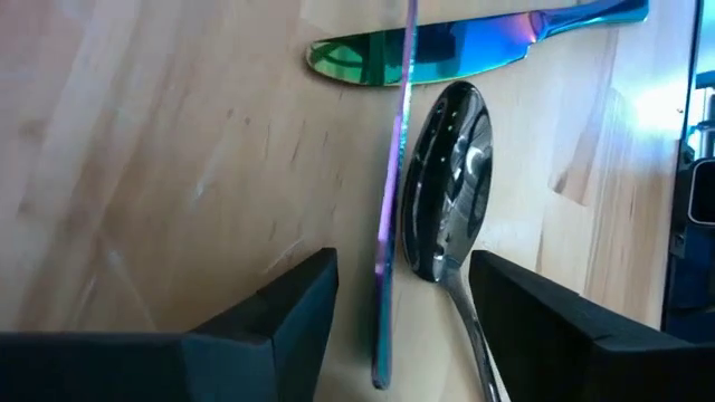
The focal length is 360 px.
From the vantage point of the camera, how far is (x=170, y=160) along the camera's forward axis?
8.3 cm

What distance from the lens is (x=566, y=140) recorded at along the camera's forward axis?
0.544 ft

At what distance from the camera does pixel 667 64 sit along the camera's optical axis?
0.220 m

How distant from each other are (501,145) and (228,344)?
0.422 ft

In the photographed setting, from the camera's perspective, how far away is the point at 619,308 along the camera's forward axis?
194mm

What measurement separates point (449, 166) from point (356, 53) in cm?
4.3

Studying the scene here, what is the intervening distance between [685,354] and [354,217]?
0.080 m

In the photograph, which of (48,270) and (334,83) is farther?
(334,83)

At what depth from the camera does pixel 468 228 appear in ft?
0.366

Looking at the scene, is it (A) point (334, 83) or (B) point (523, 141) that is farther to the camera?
(B) point (523, 141)

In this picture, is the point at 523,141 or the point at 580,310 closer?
the point at 580,310

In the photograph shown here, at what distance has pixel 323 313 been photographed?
0.088m

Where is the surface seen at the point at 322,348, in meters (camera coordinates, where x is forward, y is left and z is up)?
(0.089, 0.009, -0.036)

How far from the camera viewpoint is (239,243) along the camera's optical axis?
0.301 feet

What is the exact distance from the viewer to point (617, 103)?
0.621 feet

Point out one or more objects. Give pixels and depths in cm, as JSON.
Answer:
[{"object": "teal-blue knife blade", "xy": [448, 50], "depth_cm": 12.1}, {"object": "slim iridescent handle", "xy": [389, 233], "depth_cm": 10.2}]

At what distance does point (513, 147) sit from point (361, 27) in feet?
0.256

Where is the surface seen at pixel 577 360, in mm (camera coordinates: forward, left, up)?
(58, -35, -25)
